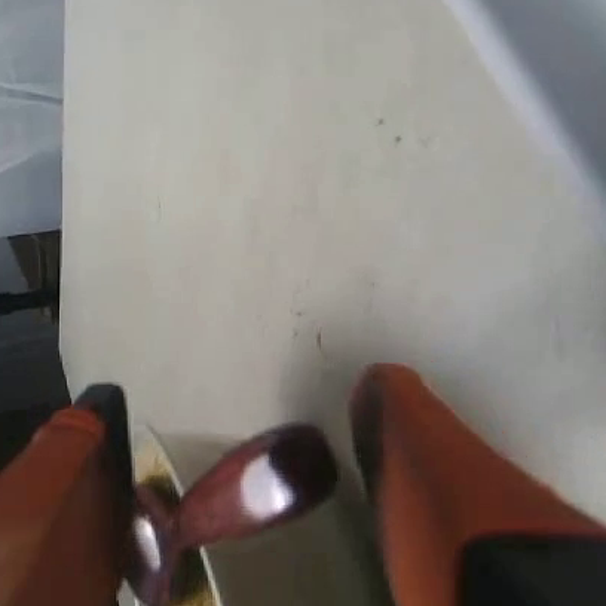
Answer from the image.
| camera depth of the dark wooden spoon (cm) | 11.7 |
| offset from gripper axis to the dark wooden spoon (cm; positive means right and down) | [0.4, 0.3] |
